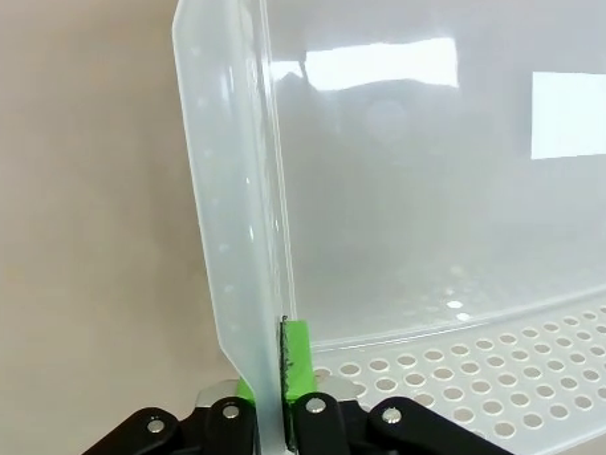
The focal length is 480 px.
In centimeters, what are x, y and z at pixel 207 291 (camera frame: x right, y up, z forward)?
(-4.0, -2.7, 19.7)

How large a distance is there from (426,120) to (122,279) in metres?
0.141

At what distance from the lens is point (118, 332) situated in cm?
19.4

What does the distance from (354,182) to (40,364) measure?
16.3 centimetres

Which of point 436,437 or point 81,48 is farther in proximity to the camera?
point 81,48

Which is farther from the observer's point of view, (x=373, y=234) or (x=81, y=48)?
(x=373, y=234)

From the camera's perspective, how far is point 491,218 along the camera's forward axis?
21.3cm

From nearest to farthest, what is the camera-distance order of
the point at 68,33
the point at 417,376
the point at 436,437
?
the point at 436,437 < the point at 68,33 < the point at 417,376

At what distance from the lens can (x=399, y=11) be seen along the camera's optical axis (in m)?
0.174

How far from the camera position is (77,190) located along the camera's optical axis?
0.172 meters

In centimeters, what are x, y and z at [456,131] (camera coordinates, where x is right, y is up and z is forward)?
(6.6, 4.0, 19.5)

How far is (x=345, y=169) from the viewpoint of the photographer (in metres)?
0.193

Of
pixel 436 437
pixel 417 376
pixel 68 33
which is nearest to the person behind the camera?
pixel 436 437

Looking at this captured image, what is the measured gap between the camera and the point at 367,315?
0.723 feet

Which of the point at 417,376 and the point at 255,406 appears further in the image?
the point at 417,376

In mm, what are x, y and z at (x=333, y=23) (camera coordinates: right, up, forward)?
(13, 77, 172)

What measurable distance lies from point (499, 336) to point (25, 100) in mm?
236

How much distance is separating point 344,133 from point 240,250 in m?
0.098

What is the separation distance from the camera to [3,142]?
0.161 meters

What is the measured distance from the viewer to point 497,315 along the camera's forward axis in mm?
233

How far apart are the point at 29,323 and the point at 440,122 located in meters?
0.197

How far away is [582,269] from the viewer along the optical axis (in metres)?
0.236

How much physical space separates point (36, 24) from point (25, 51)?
1.1cm
